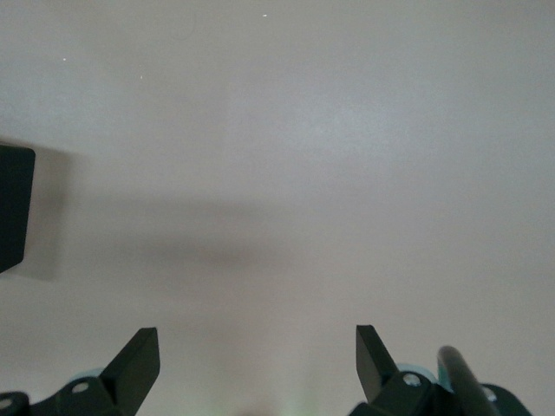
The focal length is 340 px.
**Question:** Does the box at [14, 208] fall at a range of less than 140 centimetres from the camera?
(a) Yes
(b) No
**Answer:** a

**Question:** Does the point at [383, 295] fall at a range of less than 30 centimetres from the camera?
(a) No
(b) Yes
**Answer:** a

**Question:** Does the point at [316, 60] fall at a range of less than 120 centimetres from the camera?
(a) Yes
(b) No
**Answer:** a

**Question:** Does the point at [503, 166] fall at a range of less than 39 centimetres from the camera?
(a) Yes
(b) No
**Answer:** b

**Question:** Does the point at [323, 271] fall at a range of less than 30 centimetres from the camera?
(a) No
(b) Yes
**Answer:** a

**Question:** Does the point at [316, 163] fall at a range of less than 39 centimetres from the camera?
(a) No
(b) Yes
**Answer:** a

